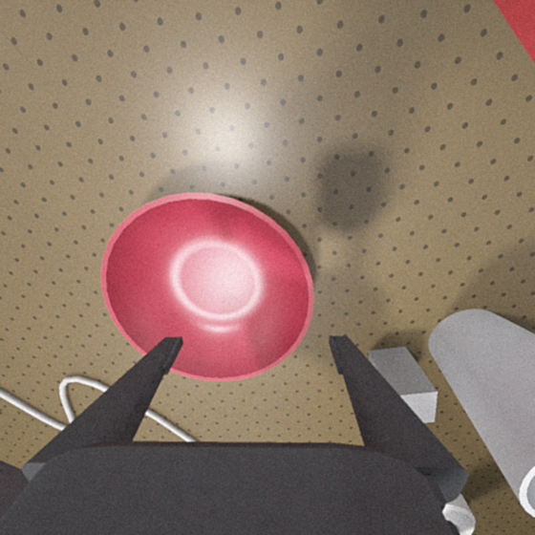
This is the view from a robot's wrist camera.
**The gripper should point straight at the block. How far must it move in each in-plane direction in millimetres?**
103 millimetres to the right and 64 millimetres down should do it.

**The cup — depth in millimetres?**
The depth is 131 millimetres.

**Robot, how far forward along the gripper's pointing direction is the block from your fingertips in millimetres?**
Something like 36 millimetres.

**Is the bowl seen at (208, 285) inside 100 millimetres of the manipulator's finger tips?**
yes

**find the forward offset of pixel (182, 61) from the fingertips along the gripper's pointing direction
Report lengths in millimetres.**
72 millimetres from the fingertips.

**image from the wrist: is it up or down to get on the cup**
Down, as the camera sees it.

**Q: how far are the fingertips from pixel (150, 181) in millimetres?**
Something like 121 millimetres.

